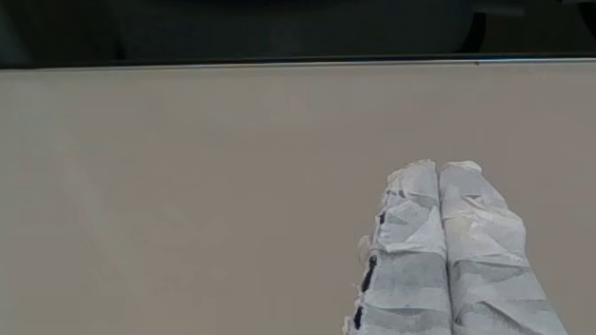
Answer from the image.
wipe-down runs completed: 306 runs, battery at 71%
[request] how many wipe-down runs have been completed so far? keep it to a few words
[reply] 306 runs
[request] whether the spot located at (251, 30) is farther from the viewer than the point at (273, 172)
True or false?
[reply] true
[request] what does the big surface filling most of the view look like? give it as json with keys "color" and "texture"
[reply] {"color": "beige", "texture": "smooth"}
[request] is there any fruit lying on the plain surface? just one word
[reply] no
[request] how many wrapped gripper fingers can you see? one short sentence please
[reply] there are two wrapped gripper fingers.
